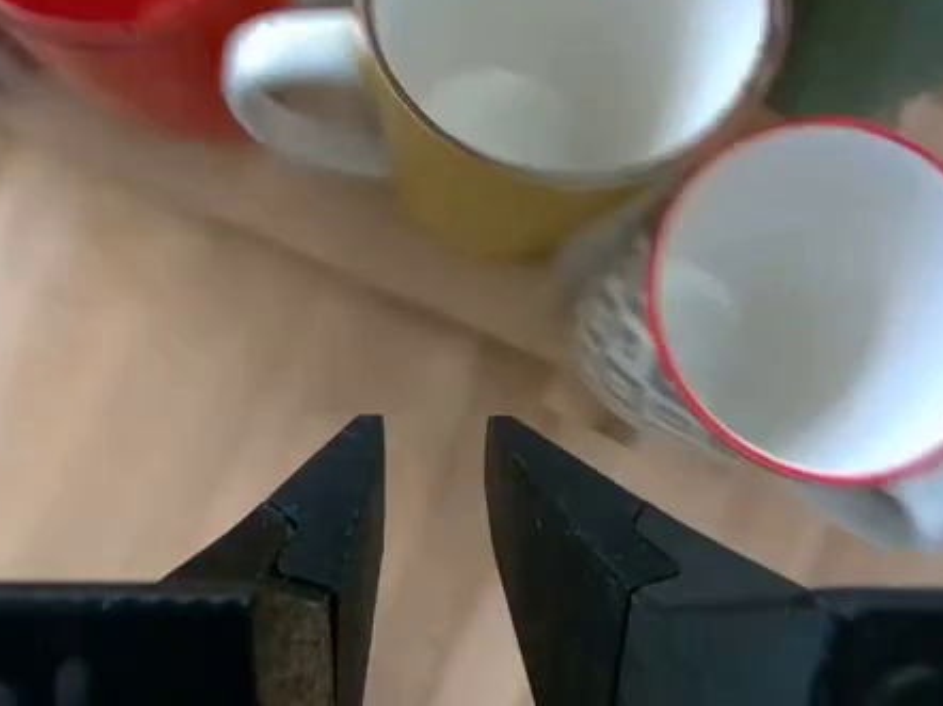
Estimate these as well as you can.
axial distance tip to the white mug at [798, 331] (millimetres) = 88
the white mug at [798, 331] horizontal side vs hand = right
